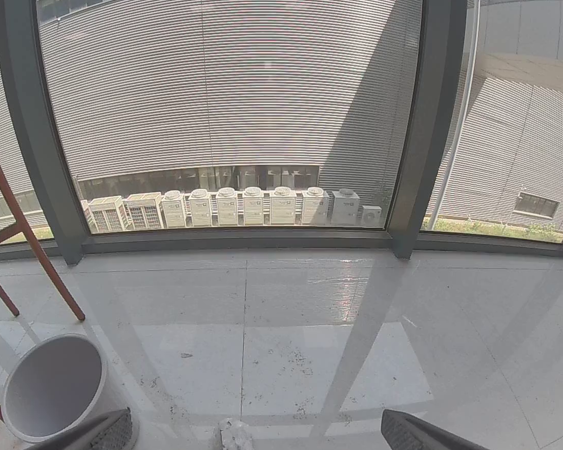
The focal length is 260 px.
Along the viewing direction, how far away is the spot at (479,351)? around 643 millimeters
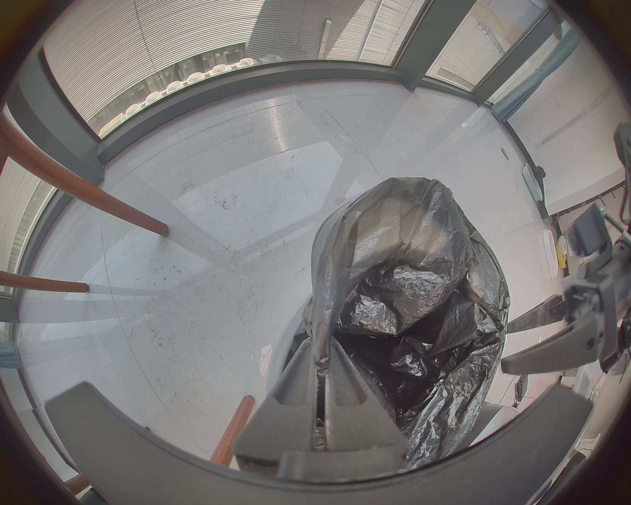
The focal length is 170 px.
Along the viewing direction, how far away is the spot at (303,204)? around 379 millimeters
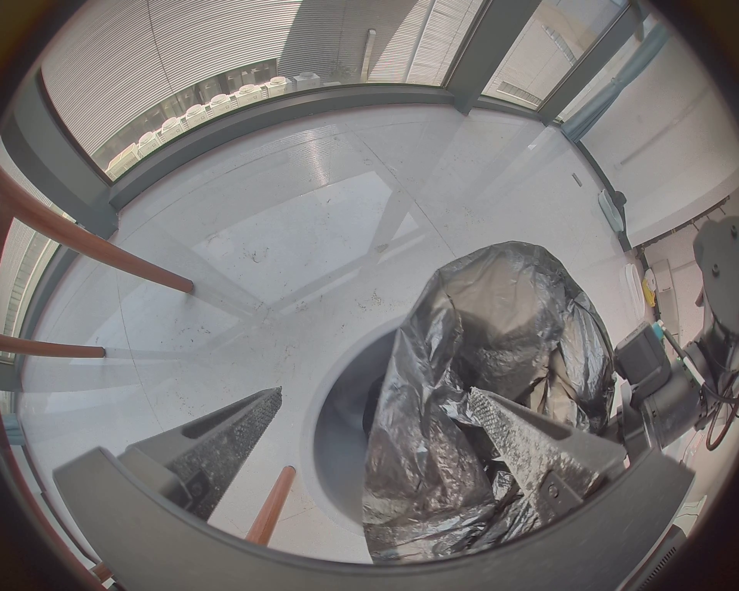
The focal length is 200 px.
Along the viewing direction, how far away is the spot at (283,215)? around 399 millimeters
